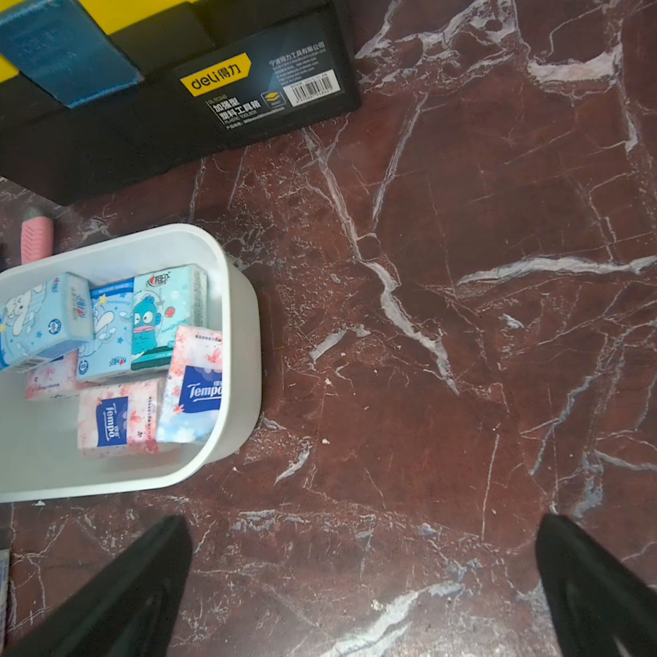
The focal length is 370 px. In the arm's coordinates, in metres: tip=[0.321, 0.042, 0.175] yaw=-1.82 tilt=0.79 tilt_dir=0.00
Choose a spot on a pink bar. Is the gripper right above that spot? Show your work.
Pink bar: at (37, 242)
Where the gripper would land: (422, 479)
Gap right in the image: about -0.375 m
Gap up in the image: about 0.199 m
Image right, in the arm's axes = (cos(yaw), sin(yaw)) = (cos(-1.82), sin(-1.82)) = (-0.247, -0.969)
Image up, in the arm's axes = (-sin(yaw), cos(yaw)) = (0.969, -0.247)
Move = gap right * image right + gap up * image up = -0.375 * (-0.247, -0.969) + 0.199 * (0.969, -0.247) = (0.285, 0.314) m
Goal = tip + move = (0.321, 0.042) + (0.285, 0.314) = (0.606, 0.356) m
Length of the move = sqrt(0.285^2 + 0.314^2) = 0.424 m
Lined up (within 0.02 m)? 0.424 >= 0.02, so no
